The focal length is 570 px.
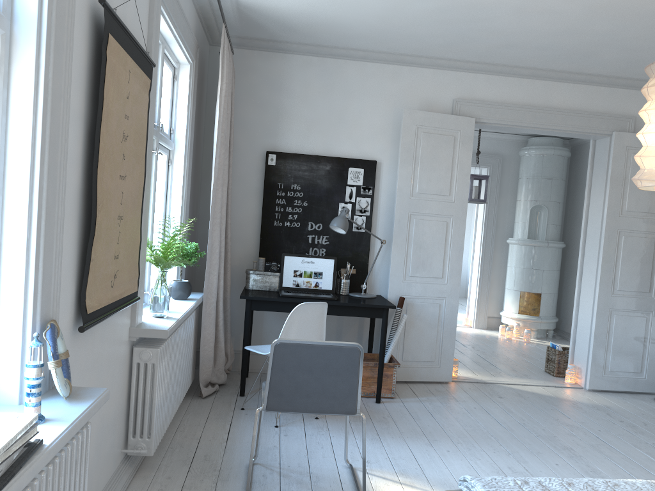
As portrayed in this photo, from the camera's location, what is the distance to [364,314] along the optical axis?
428 centimetres

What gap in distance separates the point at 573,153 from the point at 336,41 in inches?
195

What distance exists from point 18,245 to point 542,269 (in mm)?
7139

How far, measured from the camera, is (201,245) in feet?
15.9

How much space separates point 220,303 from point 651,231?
3860 millimetres

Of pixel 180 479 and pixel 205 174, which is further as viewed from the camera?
pixel 205 174

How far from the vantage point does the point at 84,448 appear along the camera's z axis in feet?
5.65

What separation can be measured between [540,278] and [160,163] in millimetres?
5620

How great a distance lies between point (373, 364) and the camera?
4.41m

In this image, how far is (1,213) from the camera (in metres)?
1.55

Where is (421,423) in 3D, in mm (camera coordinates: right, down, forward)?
(650, 1164, 3936)

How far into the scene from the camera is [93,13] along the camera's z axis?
1936mm

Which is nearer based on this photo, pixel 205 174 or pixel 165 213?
pixel 165 213

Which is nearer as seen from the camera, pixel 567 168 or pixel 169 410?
pixel 169 410

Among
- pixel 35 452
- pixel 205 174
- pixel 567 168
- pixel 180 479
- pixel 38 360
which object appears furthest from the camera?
pixel 567 168

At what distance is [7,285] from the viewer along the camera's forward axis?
5.12ft

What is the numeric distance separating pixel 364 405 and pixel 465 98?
277 centimetres

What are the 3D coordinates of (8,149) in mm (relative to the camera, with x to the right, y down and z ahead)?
(-865, -289, 1539)

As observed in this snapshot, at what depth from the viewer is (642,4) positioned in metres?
3.48

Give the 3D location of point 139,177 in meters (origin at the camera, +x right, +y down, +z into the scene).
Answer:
(-0.85, -0.36, 2.57)

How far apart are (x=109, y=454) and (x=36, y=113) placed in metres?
1.63

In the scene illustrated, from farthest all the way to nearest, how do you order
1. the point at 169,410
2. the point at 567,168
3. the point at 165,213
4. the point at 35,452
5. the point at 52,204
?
1. the point at 567,168
2. the point at 165,213
3. the point at 169,410
4. the point at 52,204
5. the point at 35,452

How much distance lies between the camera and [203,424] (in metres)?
3.59
